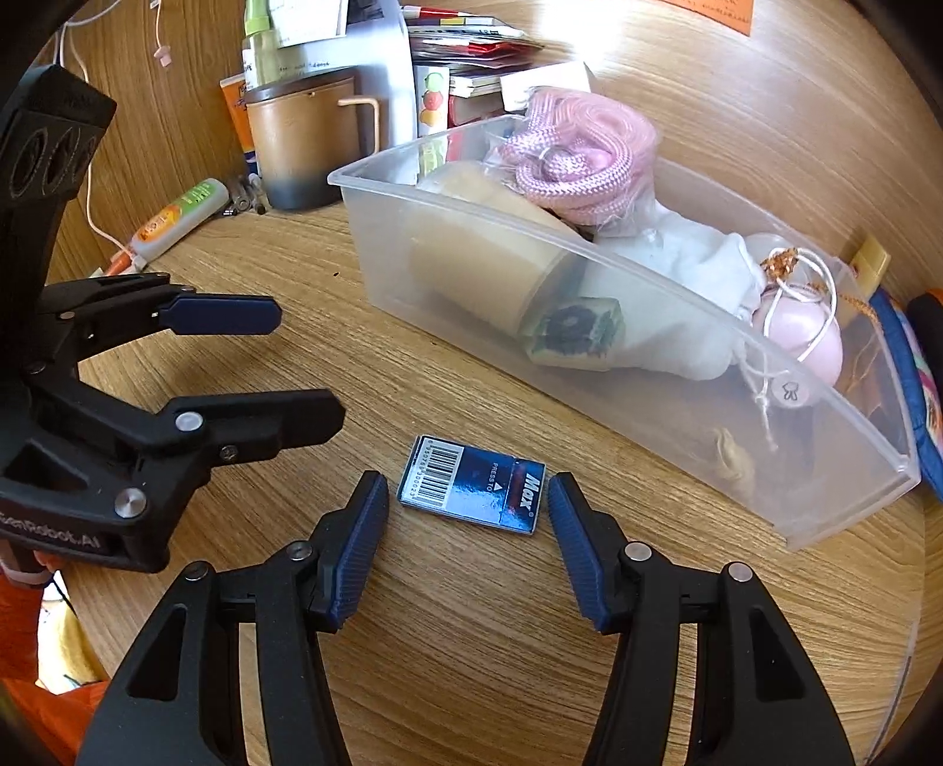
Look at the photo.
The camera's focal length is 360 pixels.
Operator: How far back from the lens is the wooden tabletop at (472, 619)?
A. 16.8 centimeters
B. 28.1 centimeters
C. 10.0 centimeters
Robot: C
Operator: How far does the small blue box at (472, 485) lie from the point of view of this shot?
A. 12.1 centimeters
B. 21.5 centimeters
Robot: A
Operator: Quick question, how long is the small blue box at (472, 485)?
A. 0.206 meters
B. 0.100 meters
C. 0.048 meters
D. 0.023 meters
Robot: C
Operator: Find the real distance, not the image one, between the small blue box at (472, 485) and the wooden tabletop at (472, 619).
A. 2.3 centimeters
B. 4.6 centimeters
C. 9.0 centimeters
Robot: B
